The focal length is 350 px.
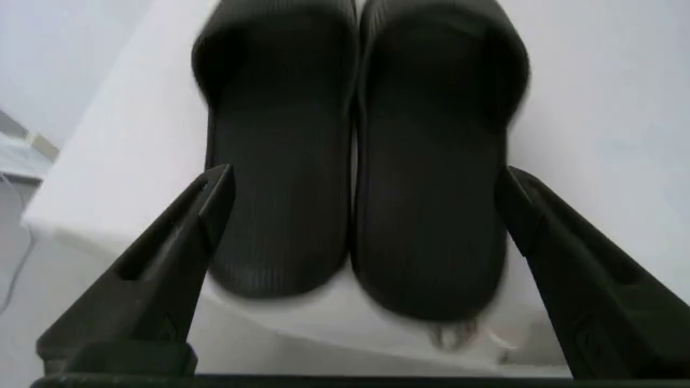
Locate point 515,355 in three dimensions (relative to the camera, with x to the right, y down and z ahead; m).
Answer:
(0.077, 0.072, 0.157)

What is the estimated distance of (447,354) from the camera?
16.2 cm

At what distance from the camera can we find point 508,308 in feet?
0.545

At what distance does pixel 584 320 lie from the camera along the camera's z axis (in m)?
0.083

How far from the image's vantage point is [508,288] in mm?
171

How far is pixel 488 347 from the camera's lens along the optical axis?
0.524 ft

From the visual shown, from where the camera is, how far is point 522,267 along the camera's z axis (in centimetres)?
17.7

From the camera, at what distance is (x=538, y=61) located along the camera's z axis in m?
0.245

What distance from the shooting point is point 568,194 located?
205 millimetres

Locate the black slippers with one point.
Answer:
[429,178]
